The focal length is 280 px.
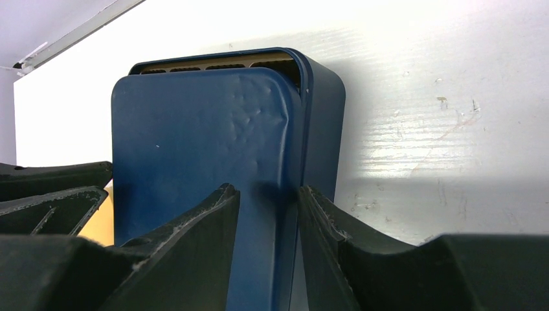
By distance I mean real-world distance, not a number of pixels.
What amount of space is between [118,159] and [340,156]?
185mm

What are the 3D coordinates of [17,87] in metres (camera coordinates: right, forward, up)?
(-0.571, 0.621, 0.152)

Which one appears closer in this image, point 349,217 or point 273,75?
point 349,217

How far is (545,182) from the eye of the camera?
138 millimetres

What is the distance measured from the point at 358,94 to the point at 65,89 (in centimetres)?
50.4

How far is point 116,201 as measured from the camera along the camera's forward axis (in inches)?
9.62

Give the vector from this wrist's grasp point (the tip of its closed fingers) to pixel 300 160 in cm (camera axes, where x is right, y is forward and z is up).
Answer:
(1.8, 0.1, 1.5)

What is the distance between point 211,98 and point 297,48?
0.09m

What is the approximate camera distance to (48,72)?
51.6cm

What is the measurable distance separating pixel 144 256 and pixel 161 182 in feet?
0.57

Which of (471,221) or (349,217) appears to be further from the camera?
(471,221)

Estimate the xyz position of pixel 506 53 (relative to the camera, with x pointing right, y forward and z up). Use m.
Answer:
(0.123, 0.146, 0.053)

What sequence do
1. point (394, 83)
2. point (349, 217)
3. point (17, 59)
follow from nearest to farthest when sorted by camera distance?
point (349, 217)
point (394, 83)
point (17, 59)

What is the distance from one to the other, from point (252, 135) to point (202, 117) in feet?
0.14

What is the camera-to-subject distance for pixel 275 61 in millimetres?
160

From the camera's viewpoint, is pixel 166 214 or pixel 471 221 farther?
pixel 166 214

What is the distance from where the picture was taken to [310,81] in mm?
153

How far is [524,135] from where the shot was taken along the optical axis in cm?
14.2

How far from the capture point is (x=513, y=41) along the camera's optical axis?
5.69 inches

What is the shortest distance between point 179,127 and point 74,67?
0.38 meters

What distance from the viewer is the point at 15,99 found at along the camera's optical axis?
632 millimetres

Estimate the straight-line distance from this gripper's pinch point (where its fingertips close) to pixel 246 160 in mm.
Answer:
22

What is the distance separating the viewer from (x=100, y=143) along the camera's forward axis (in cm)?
40.2

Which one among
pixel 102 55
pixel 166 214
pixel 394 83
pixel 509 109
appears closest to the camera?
pixel 509 109

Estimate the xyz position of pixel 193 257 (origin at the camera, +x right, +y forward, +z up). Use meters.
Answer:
(-0.019, 0.069, -0.025)

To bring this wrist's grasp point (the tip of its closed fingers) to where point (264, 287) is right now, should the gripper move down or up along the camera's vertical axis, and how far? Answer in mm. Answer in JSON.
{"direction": "down", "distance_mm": 55}

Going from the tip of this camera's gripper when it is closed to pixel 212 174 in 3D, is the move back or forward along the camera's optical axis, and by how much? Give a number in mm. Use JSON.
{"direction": "forward", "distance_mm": 26}
